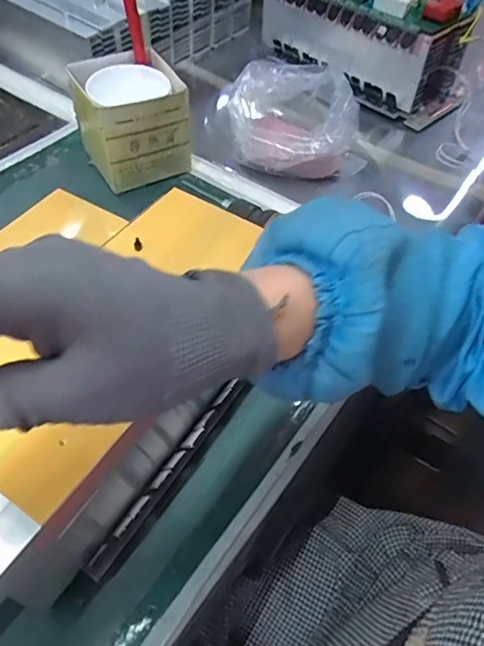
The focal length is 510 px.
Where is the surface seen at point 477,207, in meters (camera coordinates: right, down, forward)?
(0.283, -0.140, 0.608)

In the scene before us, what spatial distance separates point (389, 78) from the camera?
0.741 metres

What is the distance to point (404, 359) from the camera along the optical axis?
27.7 centimetres

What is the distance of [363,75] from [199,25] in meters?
0.274

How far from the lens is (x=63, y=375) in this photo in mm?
176

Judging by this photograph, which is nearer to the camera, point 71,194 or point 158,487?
point 158,487

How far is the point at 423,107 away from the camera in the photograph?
0.727 m

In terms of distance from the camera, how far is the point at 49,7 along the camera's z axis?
0.689m

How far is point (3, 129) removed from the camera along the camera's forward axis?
68.4 cm

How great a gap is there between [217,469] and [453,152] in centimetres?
50.5

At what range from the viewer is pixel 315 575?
0.486m

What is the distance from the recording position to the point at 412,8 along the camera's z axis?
64.5cm

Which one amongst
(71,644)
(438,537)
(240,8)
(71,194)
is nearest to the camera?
(71,644)

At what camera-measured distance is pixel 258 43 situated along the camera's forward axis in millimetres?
870

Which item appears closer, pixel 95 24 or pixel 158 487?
pixel 158 487

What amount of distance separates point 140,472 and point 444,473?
0.721 m

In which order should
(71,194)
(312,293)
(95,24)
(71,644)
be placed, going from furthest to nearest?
(95,24)
(71,194)
(71,644)
(312,293)

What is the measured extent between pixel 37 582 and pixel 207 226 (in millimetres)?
284

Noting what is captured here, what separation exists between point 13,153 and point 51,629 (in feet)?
1.807

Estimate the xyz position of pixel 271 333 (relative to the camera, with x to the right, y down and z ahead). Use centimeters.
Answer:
(1.2, 0.4, 21.6)

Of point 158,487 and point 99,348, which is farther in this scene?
point 158,487

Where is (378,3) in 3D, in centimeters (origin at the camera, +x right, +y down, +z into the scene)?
(18.2, -42.4, 66.4)

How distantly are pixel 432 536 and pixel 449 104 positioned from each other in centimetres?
59.6
